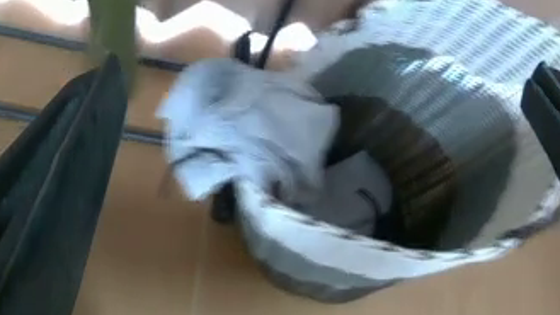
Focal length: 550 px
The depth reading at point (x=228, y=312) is 91.6 cm.
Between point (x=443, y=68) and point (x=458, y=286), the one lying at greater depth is point (x=458, y=286).
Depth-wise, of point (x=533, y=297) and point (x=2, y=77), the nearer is point (x=2, y=77).
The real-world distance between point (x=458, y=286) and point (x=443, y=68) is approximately 41.7 cm.
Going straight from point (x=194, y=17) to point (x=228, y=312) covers 56.9 cm.
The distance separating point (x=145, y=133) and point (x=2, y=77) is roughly 25.1 cm.
